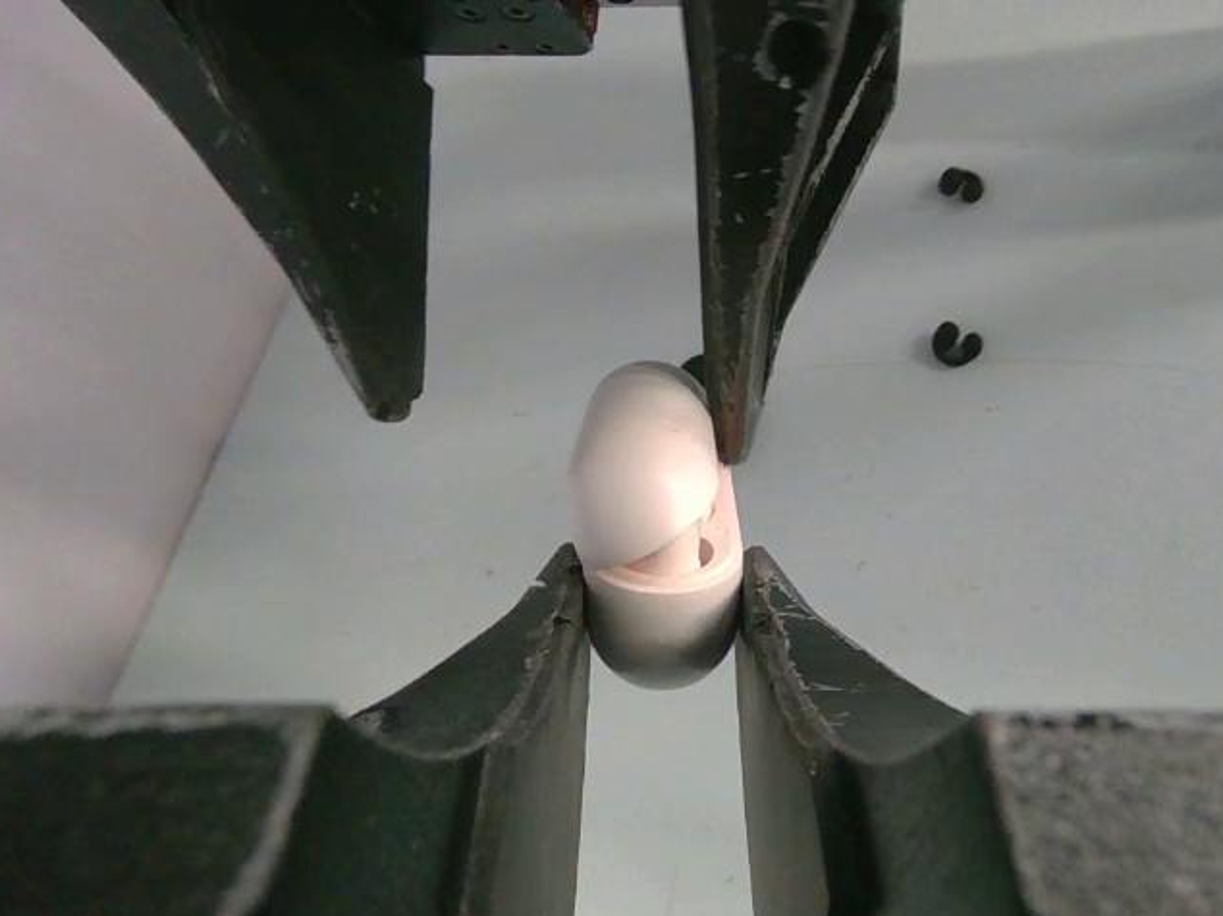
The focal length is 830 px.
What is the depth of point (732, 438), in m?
0.153
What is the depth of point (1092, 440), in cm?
41.6
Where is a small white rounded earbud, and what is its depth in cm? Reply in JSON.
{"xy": [654, 506], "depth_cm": 12.1}
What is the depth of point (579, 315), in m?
0.549
